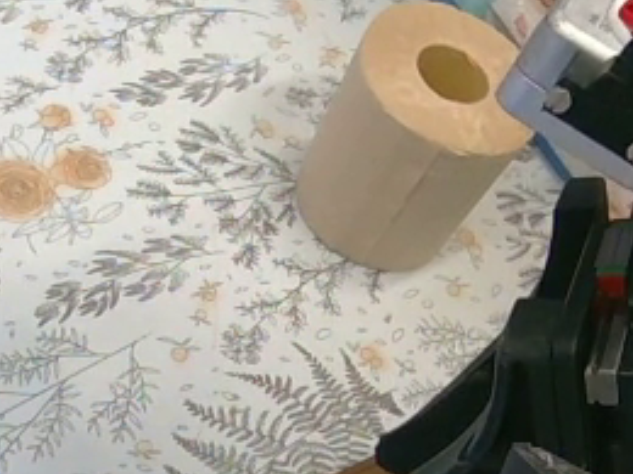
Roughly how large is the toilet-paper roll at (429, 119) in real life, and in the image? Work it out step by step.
True span ≈ 14.3 cm
Edges: (360, 261), (478, 21)
Span in pixels = √((478 − 360)² + (261 − 21)²) = 267 px
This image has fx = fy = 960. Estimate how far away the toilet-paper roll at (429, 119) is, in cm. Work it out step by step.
Depth = focal length × true span ÷ span in pixels = 960 × 14.3 ÷ 267 = 51.4 cm
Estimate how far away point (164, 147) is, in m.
0.554
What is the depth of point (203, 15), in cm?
61.6
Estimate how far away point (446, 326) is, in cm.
54.9
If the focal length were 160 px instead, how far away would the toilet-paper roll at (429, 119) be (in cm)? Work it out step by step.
Depth = focal length × true span ÷ span in pixels = 160 × 14.3 ÷ 267 = 8.6 cm
